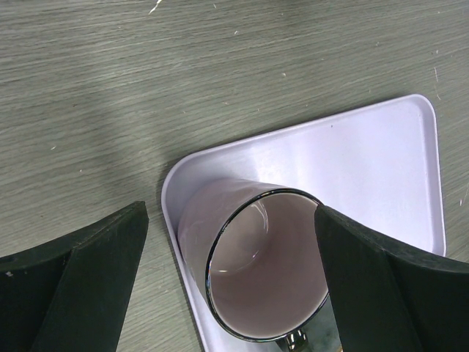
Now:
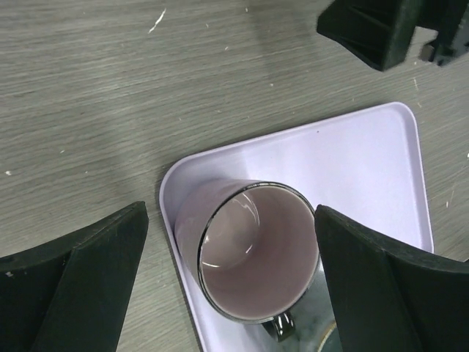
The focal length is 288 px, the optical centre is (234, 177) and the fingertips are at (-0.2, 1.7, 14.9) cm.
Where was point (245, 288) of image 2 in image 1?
[253, 297]
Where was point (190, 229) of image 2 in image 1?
[197, 234]
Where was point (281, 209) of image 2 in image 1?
[294, 213]
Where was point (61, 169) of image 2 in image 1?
[52, 168]
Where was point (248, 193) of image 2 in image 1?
[262, 198]
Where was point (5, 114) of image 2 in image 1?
out of view
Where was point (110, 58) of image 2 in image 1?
[106, 42]
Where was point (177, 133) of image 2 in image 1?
[181, 127]
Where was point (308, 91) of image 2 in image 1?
[323, 81]
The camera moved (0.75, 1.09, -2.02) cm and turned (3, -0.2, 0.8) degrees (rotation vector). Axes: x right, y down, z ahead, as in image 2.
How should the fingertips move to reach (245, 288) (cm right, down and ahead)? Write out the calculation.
Match in image 1: (253, 297)
Lens distortion: small
With the camera's turn undone = (253, 297) rotated by (-3, 0.2, -0.8) degrees = (256, 315)
Shift in y = 315 - 288 = 27 px
Pixels from centre = 315 - 177 = 138 px
Depth = (focal length × move down - pixels from centre × move ahead) / shift = (288 × 1.09 - 138 × (-2.02)) / 27 = (313.92 - (-278.76)) / 27 = 592.68 / 27 = 22.0 cm
Right of the camera = (x - centre x) × depth / focal length = (245 - 234) × 22.0 / 288 = 0.8 cm
Down from the camera = (y - centre y) × depth / focal length = (288 - 177) × 22.0 / 288 = 8.5 cm
From the fingertips = (right, down, depth) - fingertips = (0.8, 8.5, 22.0) - (-0.2, 1.7, 14.9) = (1.0, 6.8, 7.1) cm
Between the fingers? no
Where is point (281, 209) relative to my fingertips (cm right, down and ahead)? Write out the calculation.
Match in image 1: (294, 213)
Lens distortion: small
With the camera's turn undone = (294, 213) rotated by (-3, 0.2, -0.8) degrees = (296, 228)
Shift in y = 228 - 209 = 19 px
Pixels from centre = 228 - 177 = 51 px
Depth = (focal length × move down - pixels from centre × move ahead) / shift = (288 × 1.09 - 51 × (-2.02)) / 19 = (313.92 - (-103.02)) / 19 = 416.94 / 19 = 21.9 cm
Right of the camera = (x - centre x) × depth / focal length = (281 - 234) × 21.9 / 288 = 3.6 cm
Down from the camera = (y - centre y) × depth / focal length = (209 - 177) × 21.9 / 288 = 2.4 cm
From the fingertips = (right, down, depth) - fingertips = (3.6, 2.4, 21.9) - (-0.2, 1.7, 14.9) = (3.8, 0.7, 7.0) cm
Between the fingers? no
